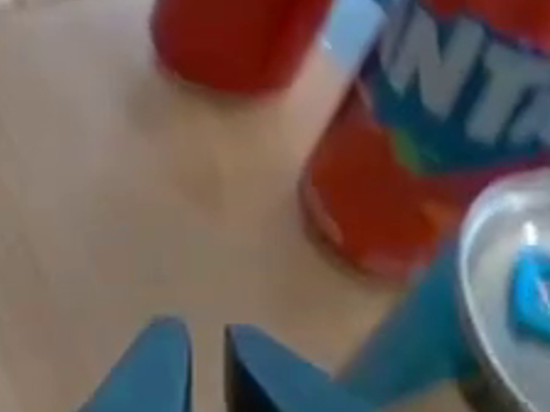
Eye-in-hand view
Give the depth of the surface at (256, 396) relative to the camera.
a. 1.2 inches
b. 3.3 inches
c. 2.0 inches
b. 3.3 inches
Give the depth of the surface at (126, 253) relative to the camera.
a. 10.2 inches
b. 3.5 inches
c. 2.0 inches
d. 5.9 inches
a. 10.2 inches
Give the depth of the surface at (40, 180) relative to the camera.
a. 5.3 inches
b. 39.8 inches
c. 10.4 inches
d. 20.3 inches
c. 10.4 inches
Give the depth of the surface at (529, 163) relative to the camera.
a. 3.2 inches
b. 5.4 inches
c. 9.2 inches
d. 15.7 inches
c. 9.2 inches
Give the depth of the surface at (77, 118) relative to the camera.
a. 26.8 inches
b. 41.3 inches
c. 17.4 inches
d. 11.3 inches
d. 11.3 inches
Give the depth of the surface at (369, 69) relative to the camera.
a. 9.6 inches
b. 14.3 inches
a. 9.6 inches
